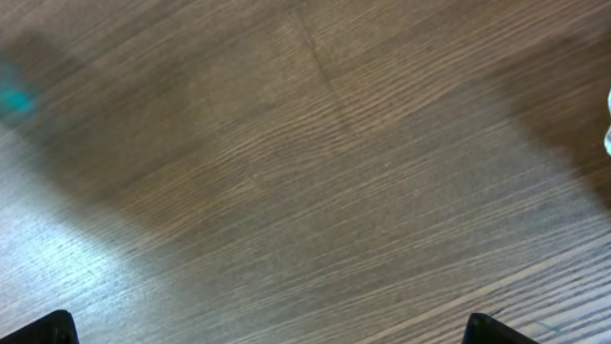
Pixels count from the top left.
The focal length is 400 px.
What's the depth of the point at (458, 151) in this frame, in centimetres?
26.9
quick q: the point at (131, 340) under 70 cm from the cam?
Yep.
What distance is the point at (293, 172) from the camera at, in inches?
11.0
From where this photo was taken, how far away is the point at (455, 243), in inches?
10.5
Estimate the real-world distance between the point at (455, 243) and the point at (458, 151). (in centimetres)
5.9
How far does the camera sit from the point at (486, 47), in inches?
10.7
